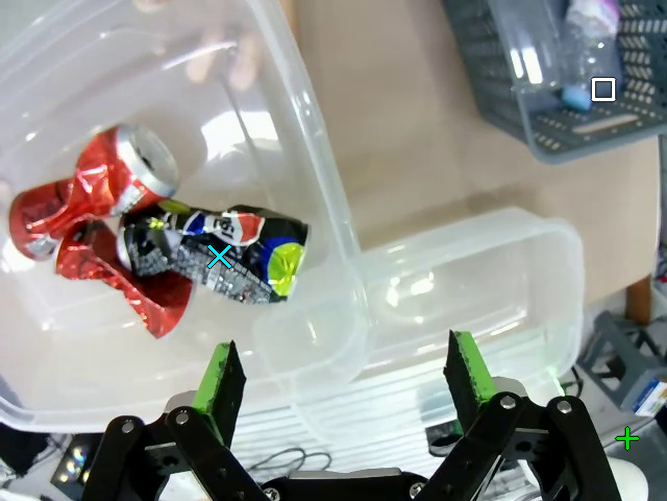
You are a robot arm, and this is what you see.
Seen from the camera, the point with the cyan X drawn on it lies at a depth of 20 centimetres.
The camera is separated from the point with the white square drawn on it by 32 centimetres.
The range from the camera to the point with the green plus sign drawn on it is 182 centimetres.
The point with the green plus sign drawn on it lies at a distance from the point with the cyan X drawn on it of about 292 centimetres.
